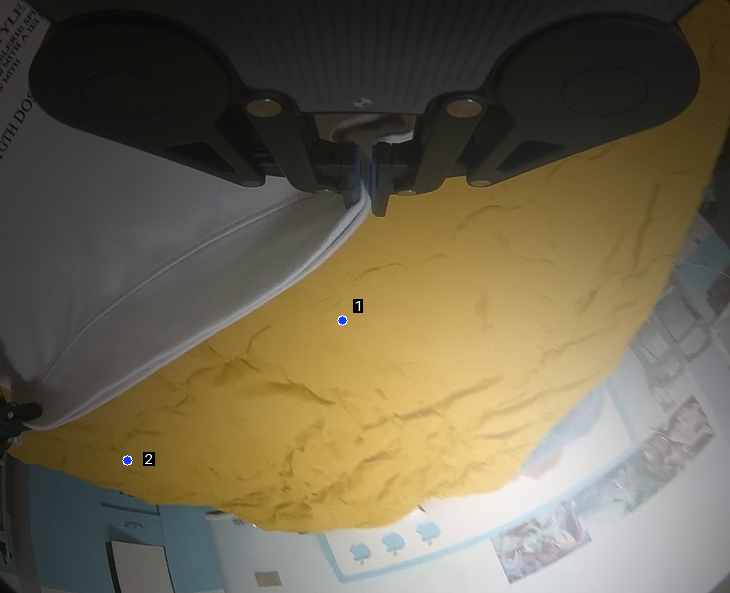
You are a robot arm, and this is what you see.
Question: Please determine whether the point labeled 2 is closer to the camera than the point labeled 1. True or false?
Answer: False

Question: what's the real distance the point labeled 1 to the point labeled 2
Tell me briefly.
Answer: Around 476 millimetres.

